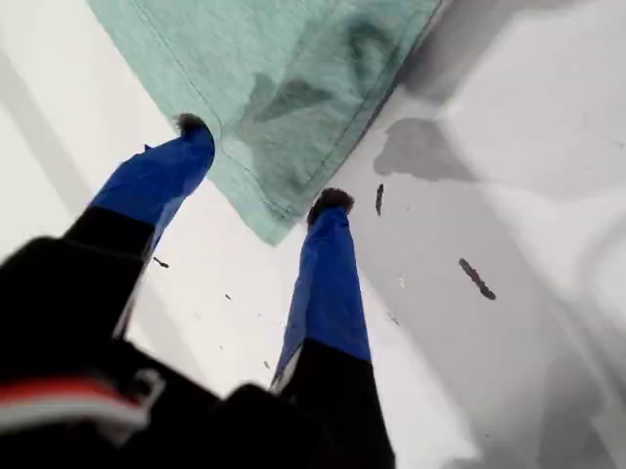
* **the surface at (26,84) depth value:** 27.5 cm
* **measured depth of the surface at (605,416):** 15.6 cm
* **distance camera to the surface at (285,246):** 21.1 cm
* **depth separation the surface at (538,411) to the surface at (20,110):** 12.0 cm
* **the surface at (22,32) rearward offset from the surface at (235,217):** 3.6 cm
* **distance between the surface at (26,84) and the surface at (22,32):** 2.9 cm
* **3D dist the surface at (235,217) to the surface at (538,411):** 14.4 cm
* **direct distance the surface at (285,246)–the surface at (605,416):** 13.1 cm
